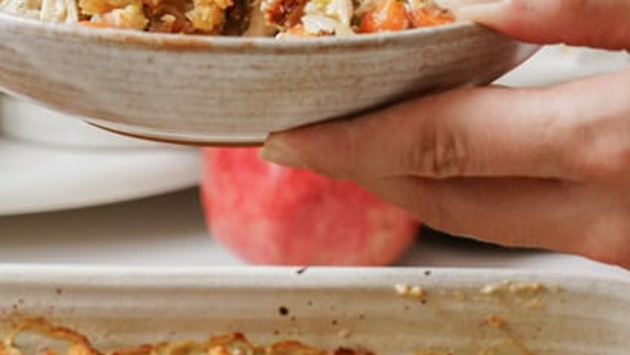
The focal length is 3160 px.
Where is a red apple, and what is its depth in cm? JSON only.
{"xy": [298, 215], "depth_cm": 118.9}
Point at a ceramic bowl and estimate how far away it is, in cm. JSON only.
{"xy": [176, 61], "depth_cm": 84.2}
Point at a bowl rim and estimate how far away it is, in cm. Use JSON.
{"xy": [180, 41], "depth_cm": 84.1}
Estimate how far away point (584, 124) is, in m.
0.856
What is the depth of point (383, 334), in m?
1.026
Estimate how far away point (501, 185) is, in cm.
88.5
